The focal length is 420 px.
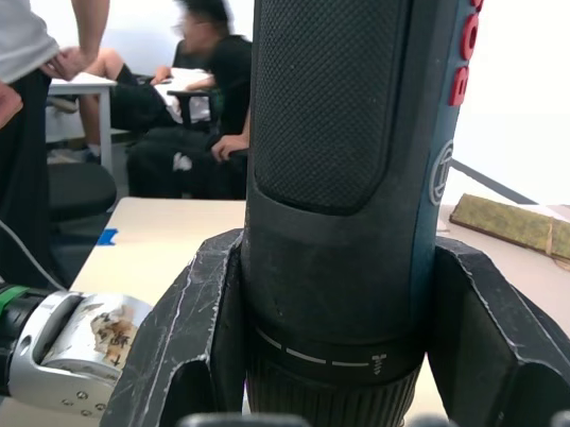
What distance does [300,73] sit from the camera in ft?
0.20

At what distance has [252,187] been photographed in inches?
2.75

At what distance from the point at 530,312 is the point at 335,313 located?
0.03m

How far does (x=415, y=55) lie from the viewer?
0.06 meters

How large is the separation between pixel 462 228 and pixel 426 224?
0.63 m

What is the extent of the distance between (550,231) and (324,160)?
2.133 ft

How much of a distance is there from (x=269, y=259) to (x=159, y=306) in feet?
0.06

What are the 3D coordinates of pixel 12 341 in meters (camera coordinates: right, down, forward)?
(-0.145, 0.068, 0.230)

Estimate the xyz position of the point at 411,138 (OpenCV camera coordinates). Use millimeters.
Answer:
(18, -11, 60)

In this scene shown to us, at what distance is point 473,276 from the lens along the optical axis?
6.9 cm

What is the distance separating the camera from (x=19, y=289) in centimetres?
25.6

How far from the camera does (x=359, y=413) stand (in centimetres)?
7.9

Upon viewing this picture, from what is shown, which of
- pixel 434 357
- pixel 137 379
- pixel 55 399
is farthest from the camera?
pixel 55 399

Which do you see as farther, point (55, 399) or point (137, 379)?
point (55, 399)

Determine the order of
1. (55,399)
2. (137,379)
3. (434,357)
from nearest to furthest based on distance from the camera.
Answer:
(137,379)
(434,357)
(55,399)

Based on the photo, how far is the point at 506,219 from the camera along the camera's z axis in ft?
2.04

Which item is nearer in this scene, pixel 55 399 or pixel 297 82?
pixel 297 82

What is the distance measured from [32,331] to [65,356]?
0.96 inches

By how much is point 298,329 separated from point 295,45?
0.05 metres

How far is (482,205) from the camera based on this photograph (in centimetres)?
64.7

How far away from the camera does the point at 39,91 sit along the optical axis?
0.90 m

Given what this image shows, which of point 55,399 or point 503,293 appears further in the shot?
point 55,399

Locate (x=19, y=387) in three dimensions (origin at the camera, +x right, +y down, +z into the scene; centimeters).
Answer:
(-13.9, 9.1, 22.7)
